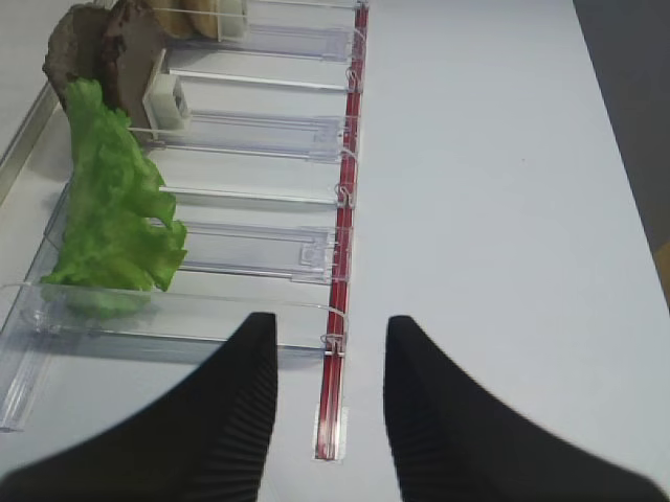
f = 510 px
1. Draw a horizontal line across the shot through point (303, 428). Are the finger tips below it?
no
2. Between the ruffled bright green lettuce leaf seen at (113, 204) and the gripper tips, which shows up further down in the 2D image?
the gripper tips
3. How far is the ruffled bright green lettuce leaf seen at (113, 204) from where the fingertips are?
18.0 centimetres
